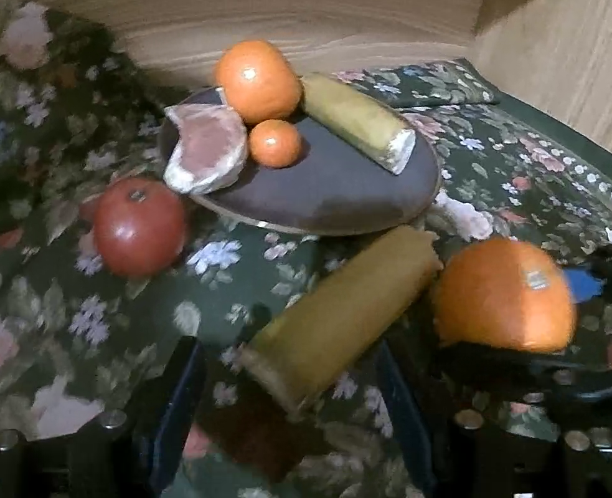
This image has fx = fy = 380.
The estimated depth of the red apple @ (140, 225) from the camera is 157 millimeters.
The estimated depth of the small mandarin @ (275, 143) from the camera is 228 millimeters.
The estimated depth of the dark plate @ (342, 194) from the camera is 237 millimeters.
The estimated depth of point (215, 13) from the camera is 280 millimeters.
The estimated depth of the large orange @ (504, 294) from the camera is 129 millimeters.
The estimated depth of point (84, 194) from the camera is 199 millimeters.
